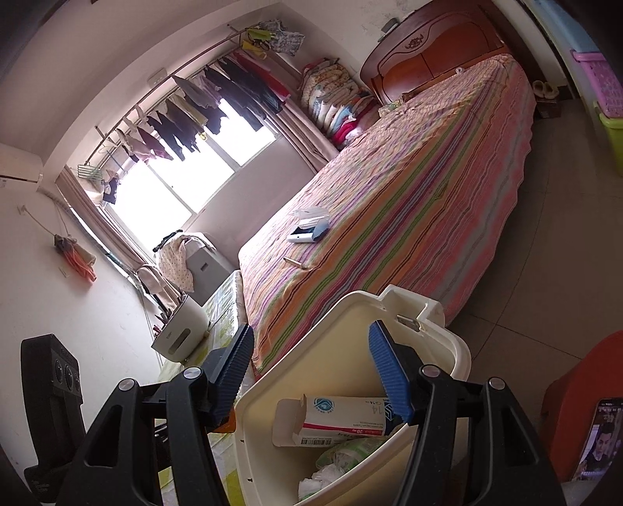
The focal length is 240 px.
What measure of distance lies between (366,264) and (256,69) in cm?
274.6

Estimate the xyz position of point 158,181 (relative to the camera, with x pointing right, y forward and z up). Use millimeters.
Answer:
(-1900, 2398, 1042)

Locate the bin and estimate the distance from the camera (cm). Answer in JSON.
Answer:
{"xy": [458, 350], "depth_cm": 12.6}

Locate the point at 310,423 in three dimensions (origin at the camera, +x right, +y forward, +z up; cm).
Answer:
(-0.1, 21.6, -16.9)

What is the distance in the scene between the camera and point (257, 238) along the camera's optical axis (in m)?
1.350

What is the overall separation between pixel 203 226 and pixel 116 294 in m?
1.558

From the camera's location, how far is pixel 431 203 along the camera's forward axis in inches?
18.38

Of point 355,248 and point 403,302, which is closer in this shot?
point 403,302

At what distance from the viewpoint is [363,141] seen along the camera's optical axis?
4.564ft

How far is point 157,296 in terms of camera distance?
1.691 meters

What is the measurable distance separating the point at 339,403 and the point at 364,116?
103.44 inches

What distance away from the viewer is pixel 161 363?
1.138m

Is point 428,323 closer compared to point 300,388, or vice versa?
point 428,323

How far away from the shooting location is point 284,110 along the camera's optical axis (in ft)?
8.181

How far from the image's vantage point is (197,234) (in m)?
2.275

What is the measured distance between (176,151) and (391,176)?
2.522m

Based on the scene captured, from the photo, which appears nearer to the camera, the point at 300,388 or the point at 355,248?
the point at 300,388

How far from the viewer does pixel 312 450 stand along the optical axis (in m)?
0.235
